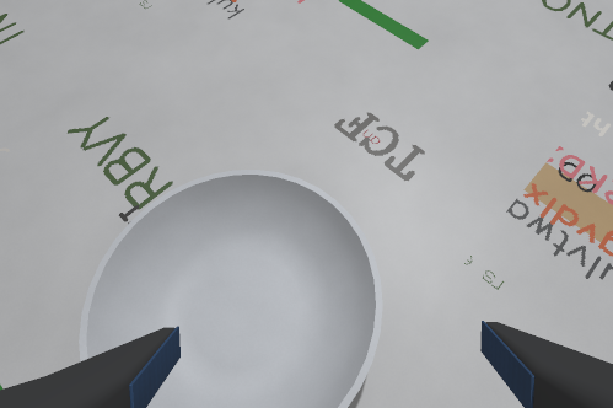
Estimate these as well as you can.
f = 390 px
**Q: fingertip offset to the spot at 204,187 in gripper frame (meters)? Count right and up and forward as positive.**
(-0.064, 0.041, 0.082)

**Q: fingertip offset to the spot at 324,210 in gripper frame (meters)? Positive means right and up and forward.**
(-0.002, 0.029, 0.076)

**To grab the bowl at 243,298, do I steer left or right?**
left

